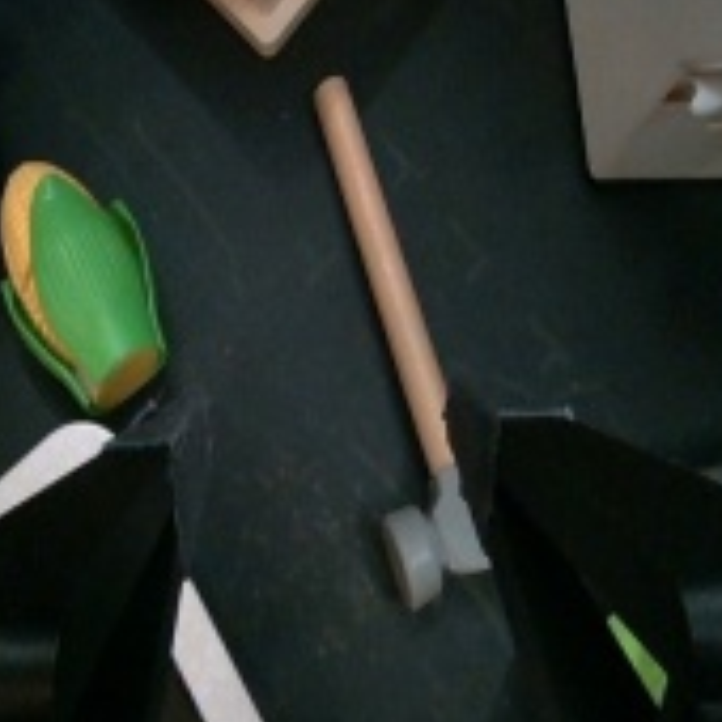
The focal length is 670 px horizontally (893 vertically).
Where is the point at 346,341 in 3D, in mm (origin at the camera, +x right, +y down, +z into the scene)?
(-7, -6, 298)

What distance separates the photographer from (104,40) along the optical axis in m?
0.321

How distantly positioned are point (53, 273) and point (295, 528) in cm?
12.6

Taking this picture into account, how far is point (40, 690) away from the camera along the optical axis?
0.067 meters

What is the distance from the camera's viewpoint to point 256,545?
276 mm

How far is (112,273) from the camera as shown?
10.29 inches

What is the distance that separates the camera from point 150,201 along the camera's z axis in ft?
0.999

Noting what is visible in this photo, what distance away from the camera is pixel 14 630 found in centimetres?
6.9

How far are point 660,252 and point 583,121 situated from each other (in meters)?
0.058

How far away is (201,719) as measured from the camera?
0.238 meters

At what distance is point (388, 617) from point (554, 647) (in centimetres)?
16.8

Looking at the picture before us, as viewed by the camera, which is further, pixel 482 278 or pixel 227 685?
pixel 482 278

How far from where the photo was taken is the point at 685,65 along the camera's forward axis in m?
0.252

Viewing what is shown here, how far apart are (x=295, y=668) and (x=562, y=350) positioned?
0.508ft

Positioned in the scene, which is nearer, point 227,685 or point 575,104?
point 227,685

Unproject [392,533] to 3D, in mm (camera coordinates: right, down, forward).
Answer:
(12, 49, 261)

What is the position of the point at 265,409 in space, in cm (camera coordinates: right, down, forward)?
(-4.2, 1.6, 28.8)

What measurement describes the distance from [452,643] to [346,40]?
0.217 metres

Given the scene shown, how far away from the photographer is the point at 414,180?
0.317 meters

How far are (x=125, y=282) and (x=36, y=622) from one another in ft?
0.683

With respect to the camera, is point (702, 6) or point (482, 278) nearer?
point (702, 6)
